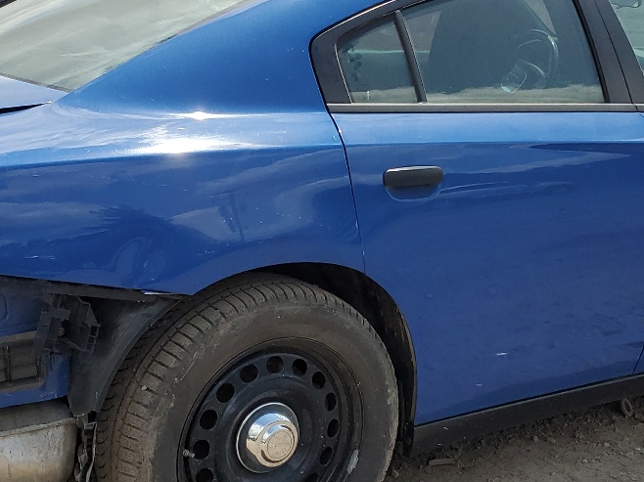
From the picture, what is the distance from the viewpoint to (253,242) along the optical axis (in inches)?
116

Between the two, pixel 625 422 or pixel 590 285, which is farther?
pixel 625 422

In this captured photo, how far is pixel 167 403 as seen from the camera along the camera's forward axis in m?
2.90

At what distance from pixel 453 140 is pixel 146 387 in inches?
40.9

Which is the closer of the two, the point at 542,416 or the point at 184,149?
the point at 184,149

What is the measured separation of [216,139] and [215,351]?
50cm

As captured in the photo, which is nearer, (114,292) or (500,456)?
(114,292)

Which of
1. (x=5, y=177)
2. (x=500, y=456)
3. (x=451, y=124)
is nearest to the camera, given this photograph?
(x=5, y=177)

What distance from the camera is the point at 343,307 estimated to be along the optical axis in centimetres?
313

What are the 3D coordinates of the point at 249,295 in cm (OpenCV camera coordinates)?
(-18, 13, 299)

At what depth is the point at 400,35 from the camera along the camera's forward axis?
3322 mm

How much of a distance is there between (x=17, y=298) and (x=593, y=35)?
1888 mm

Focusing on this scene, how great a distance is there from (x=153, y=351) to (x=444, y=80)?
3.64ft

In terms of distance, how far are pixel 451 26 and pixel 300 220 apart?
80cm

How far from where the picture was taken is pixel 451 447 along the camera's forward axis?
4036 mm

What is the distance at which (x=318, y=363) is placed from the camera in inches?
125

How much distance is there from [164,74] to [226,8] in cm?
34

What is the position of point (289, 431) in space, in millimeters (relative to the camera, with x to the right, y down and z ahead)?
(-83, 484, 3118)

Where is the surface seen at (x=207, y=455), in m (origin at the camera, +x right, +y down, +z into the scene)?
(-0.28, 0.53, 3.07)

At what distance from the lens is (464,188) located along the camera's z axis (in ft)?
10.7

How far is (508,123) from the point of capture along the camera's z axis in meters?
3.38

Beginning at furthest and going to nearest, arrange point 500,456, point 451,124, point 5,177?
point 500,456 → point 451,124 → point 5,177

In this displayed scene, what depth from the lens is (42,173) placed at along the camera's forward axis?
2.69m
